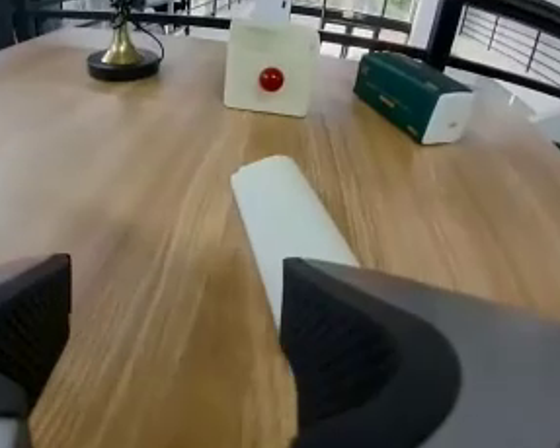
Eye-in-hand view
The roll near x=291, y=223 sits 22.0 centimetres from the camera.
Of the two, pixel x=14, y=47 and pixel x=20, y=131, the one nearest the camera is pixel x=20, y=131.
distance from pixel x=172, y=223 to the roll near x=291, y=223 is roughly 9.0 centimetres
